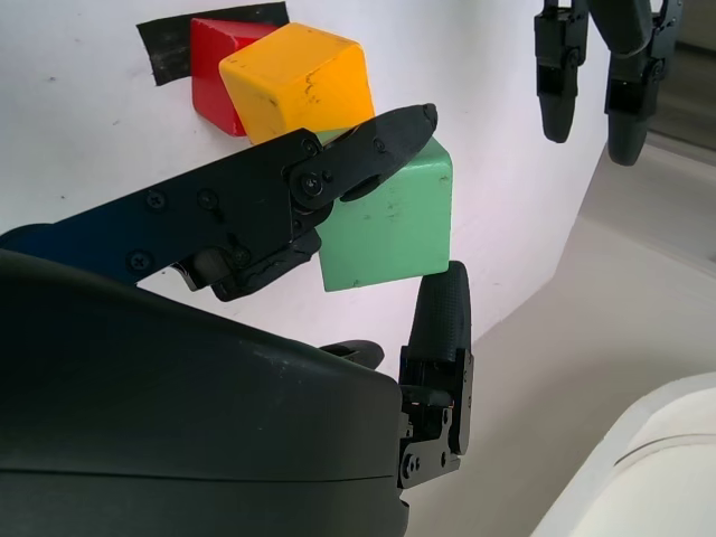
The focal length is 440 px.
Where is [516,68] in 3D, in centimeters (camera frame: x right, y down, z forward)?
(15.0, -20.2, 43.8)

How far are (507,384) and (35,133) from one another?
764mm

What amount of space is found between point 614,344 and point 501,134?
1.917ft

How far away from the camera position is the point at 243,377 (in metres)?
0.065

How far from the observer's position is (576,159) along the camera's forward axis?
0.666 meters

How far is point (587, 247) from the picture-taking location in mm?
1012

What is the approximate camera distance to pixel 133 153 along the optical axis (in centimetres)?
23.4

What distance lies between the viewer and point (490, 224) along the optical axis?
1.873 ft

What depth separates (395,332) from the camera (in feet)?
1.742

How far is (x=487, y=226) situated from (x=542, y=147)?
0.123m

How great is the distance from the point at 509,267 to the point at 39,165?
0.616m

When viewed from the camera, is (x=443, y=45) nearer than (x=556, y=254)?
Yes

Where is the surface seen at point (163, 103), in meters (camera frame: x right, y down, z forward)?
(-0.108, -0.088, 0.232)

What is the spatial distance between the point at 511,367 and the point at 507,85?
0.532 m

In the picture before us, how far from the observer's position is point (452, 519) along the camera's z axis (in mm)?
655

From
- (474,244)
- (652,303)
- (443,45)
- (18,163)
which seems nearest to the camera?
(18,163)

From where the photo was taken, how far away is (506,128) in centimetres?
48.1

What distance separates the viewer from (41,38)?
0.187m

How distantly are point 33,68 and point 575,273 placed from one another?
98.1cm

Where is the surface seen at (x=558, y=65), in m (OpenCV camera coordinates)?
(0.116, -0.124, 0.264)

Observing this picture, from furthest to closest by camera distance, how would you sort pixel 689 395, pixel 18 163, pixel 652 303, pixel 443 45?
1. pixel 652 303
2. pixel 689 395
3. pixel 443 45
4. pixel 18 163

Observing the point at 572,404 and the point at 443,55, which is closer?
the point at 443,55

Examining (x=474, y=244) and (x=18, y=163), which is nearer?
(x=18, y=163)
